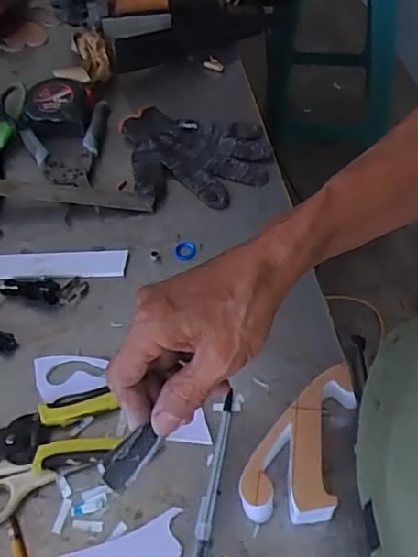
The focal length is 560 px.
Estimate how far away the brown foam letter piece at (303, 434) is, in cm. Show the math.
Opposite edges: (336, 364), (309, 524)
Actual size ~ 13.2 cm
Apparent size = sqrt((336 - 309)**2 + (524 - 364)**2) = 162 px
Distance from the camera = focal length * actual size / apparent size = 560 * 13.2 / 162 = 45.6 cm
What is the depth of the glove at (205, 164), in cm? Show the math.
Opposite edges: (122, 134), (272, 160)
Actual size ~ 18.9 cm
Apparent size = sqrt((272 - 122)**2 + (160 - 134)**2) = 152 px
Distance from the camera = focal length * actual size / apparent size = 560 * 18.9 / 152 = 69.6 cm
